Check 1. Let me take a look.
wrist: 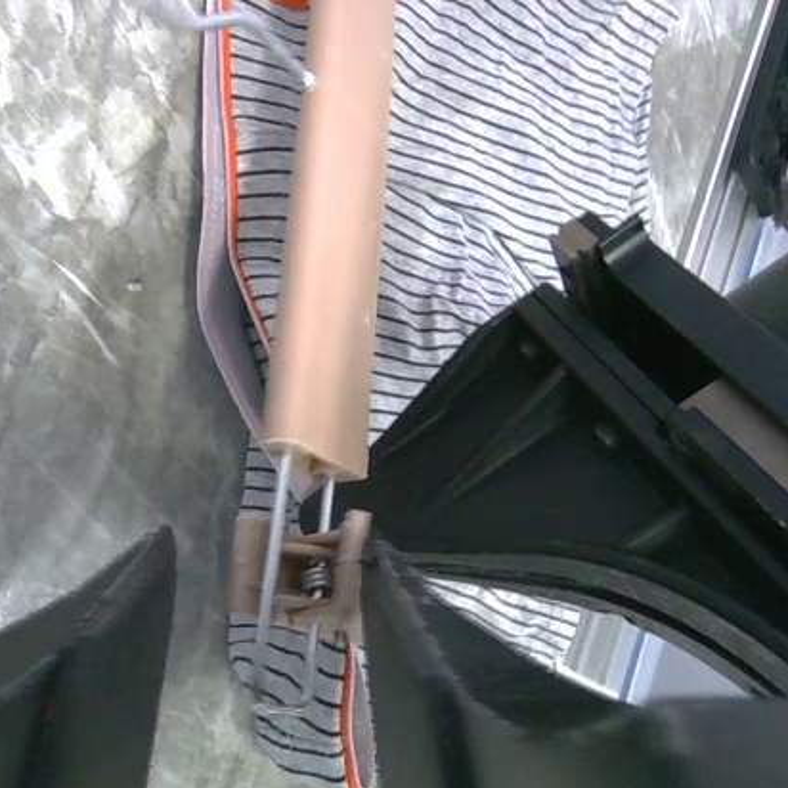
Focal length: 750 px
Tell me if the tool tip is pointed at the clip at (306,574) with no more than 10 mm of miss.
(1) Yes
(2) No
2
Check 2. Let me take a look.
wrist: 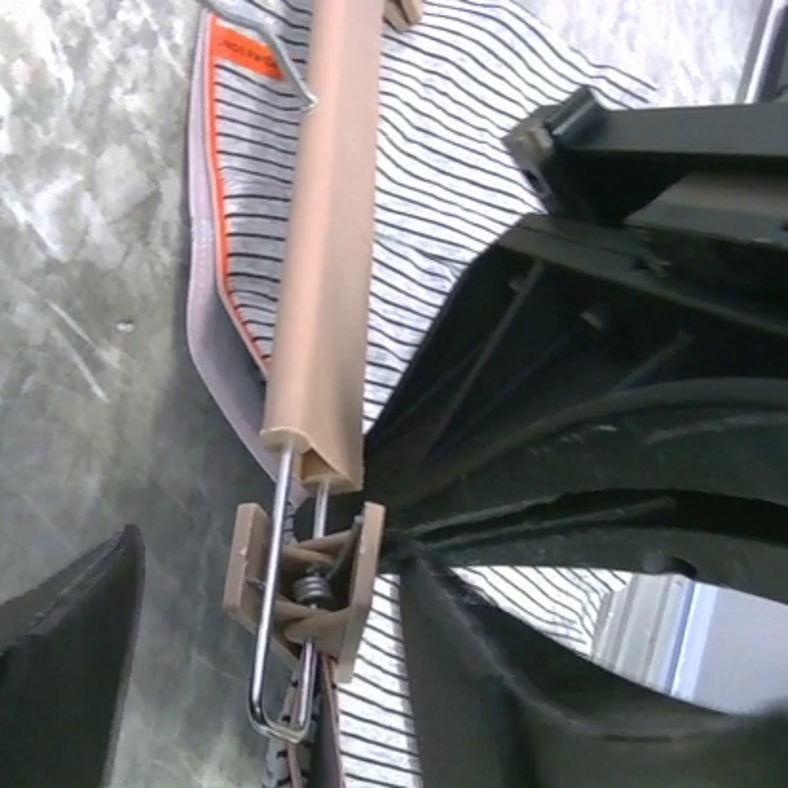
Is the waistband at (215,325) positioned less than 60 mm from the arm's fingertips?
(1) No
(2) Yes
1
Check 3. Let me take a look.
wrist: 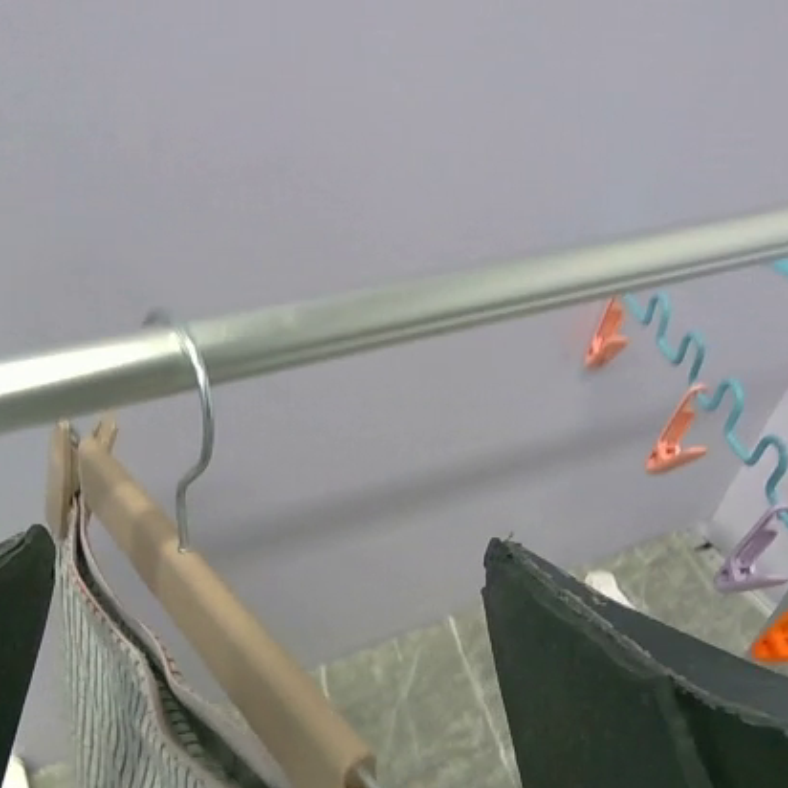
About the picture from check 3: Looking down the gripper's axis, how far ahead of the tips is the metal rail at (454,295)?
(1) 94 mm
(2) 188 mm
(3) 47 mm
1
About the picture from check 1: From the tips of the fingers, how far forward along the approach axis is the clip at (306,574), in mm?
8 mm
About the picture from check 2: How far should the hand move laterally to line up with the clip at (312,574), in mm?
Right by 9 mm
